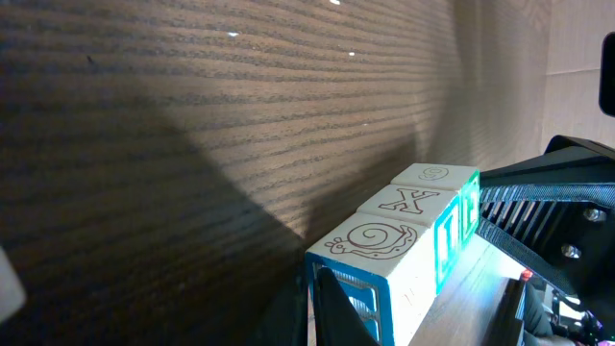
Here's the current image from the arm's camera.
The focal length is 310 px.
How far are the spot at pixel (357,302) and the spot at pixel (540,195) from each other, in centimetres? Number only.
11.4

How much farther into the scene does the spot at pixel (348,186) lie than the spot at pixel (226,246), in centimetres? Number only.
3.9

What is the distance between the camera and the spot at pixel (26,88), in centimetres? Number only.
4.7

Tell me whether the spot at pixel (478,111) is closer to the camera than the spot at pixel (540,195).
No.

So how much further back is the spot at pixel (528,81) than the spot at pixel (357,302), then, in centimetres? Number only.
37.1

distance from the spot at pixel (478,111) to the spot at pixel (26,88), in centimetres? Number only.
27.3

